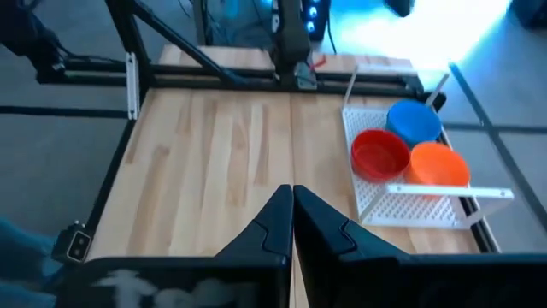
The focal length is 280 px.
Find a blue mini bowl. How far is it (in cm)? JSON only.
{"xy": [413, 122], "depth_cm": 65.0}
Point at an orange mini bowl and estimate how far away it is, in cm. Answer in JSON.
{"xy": [438, 167], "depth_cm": 60.5}
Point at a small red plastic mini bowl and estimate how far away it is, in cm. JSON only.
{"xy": [380, 153], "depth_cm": 62.9}
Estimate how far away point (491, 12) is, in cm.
289.4
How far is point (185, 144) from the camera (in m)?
0.632
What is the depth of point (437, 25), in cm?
267.2
